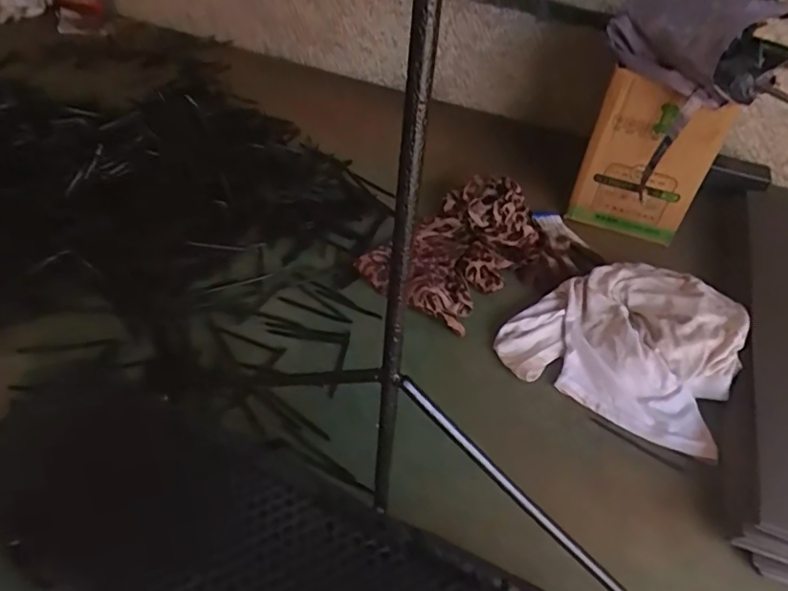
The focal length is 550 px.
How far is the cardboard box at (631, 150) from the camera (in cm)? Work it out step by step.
Edge pixels: (676, 93), (628, 235)
Real span ≈ 20.8 cm
Span in the image = √((676 - 628)² + (235 - 93)²) = 150 px
Depth = focal length × real span / span in the image = 550 × 20.8 / 150 = 76.3 cm
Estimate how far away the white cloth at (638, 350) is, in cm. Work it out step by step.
Edge pixels: (493, 340), (716, 449)
Real span ≈ 30.1 cm
Span in the image = √((716 - 493)² + (449 - 340)²) = 248 px
Depth = focal length × real span / span in the image = 550 × 30.1 / 248 = 66.8 cm
